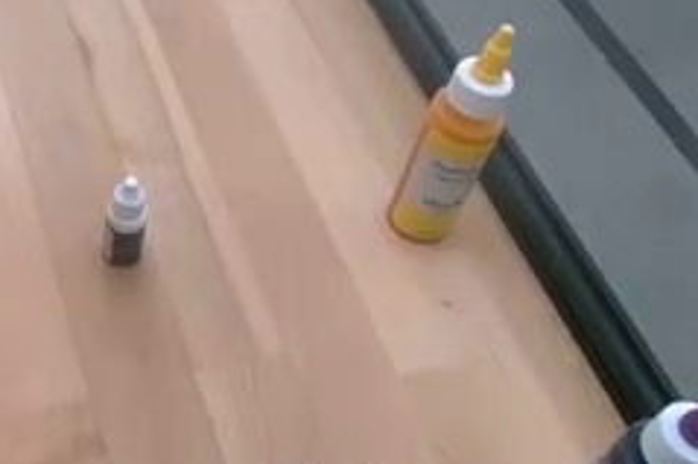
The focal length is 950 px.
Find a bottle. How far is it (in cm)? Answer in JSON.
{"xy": [459, 132], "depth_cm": 43.8}
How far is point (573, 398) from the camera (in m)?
0.453
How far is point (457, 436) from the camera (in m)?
0.428
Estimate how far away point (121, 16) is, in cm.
56.2
